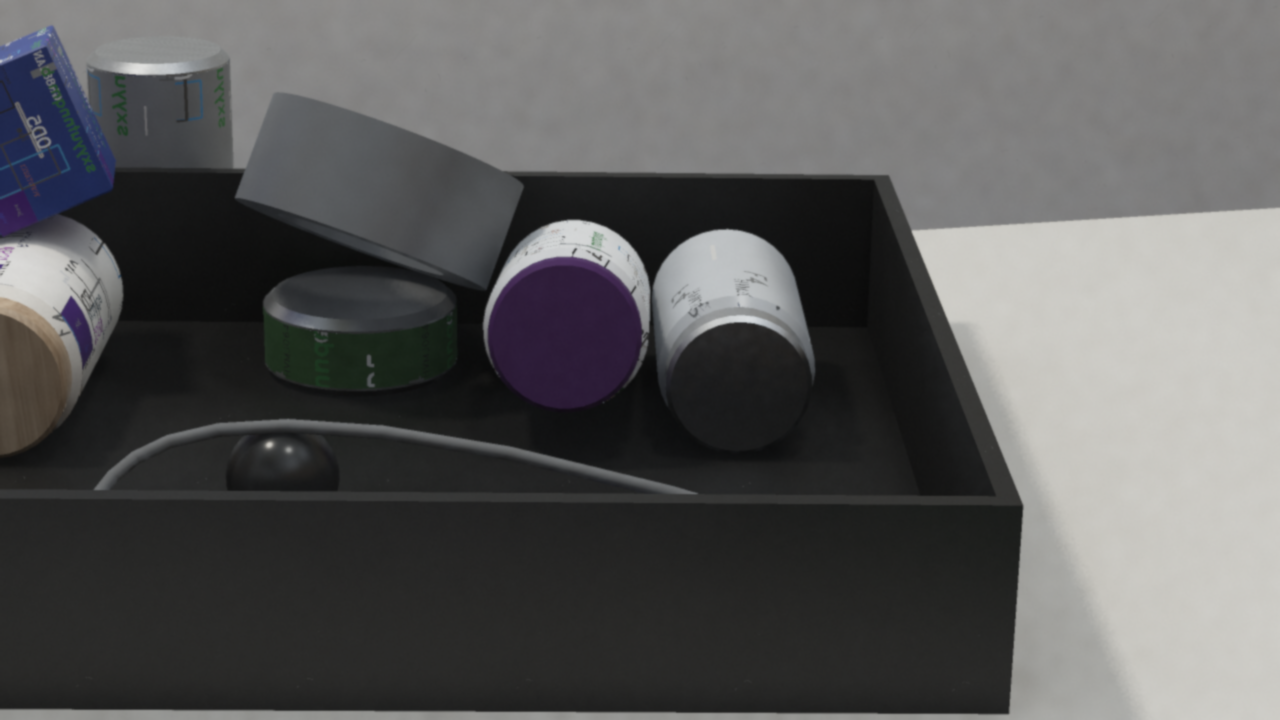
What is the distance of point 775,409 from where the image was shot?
1091 millimetres

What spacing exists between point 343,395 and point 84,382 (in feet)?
0.382

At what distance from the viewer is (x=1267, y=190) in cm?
186.5

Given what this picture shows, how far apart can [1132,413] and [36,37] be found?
1.637 feet

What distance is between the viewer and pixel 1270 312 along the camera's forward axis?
1304mm

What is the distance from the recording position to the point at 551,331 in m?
1.073

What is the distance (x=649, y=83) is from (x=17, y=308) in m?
0.723

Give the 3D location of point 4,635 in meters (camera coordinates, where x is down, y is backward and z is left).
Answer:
(0.090, -0.876, 0.207)

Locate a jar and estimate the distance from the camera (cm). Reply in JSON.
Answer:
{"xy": [569, 317], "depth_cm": 107.2}

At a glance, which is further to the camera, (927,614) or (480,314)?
(480,314)

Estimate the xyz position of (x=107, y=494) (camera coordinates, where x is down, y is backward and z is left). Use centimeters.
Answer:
(4.3, -86.5, 17.1)

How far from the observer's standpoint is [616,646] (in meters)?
0.882

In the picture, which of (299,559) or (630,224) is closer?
(299,559)

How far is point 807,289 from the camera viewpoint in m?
1.256

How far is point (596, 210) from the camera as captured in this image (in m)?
1.241

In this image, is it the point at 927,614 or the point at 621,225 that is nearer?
the point at 927,614

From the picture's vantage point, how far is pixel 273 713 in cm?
88.6

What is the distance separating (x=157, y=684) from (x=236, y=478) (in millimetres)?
134
